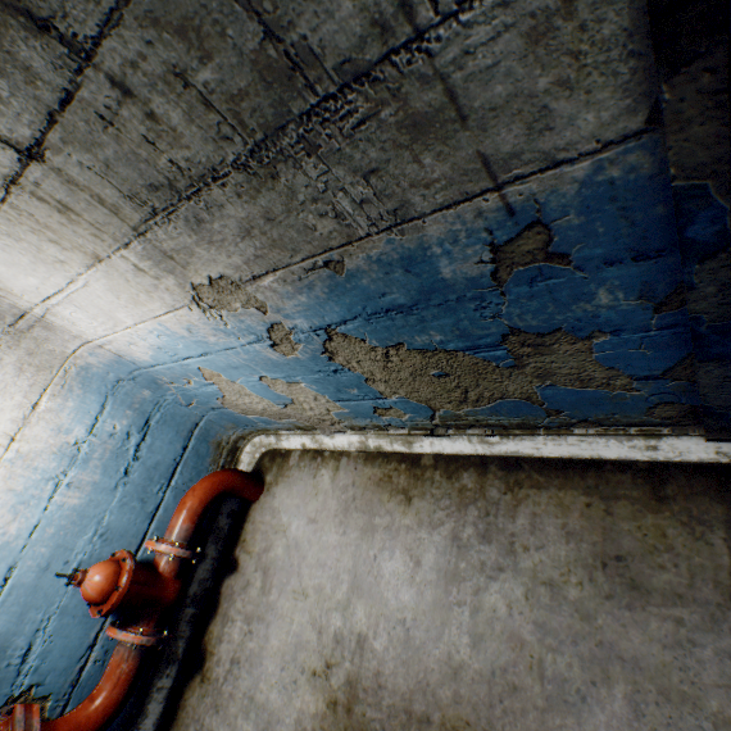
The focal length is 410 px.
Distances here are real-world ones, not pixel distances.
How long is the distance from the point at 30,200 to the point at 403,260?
1.27 m

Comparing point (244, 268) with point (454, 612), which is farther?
point (454, 612)

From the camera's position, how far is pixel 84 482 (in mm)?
2697

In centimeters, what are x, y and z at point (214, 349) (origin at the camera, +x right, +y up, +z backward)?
(-79, 8, -218)

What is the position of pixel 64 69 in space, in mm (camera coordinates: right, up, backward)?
(-662, 651, -922)

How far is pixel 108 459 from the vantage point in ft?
9.24

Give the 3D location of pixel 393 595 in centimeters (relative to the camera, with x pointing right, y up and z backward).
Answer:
(16, -128, -228)

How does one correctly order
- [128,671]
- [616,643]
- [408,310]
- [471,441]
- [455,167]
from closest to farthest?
[455,167] → [408,310] → [616,643] → [471,441] → [128,671]

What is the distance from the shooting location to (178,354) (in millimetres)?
2372

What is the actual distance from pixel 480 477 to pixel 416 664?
0.98 m

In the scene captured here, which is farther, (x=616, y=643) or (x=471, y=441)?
(x=471, y=441)

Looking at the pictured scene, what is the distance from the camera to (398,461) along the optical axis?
107 inches

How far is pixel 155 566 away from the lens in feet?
9.09

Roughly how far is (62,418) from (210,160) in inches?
92.5

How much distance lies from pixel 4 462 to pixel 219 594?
1663 millimetres

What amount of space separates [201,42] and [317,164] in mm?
312

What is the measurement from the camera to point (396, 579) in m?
2.31

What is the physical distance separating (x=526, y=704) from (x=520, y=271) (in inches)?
70.3

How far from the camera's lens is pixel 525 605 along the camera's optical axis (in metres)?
1.87

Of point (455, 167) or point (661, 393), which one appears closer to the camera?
point (455, 167)

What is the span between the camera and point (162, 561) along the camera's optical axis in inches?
109

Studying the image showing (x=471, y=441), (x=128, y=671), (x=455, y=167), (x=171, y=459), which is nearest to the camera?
(x=455, y=167)

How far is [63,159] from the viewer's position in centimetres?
119
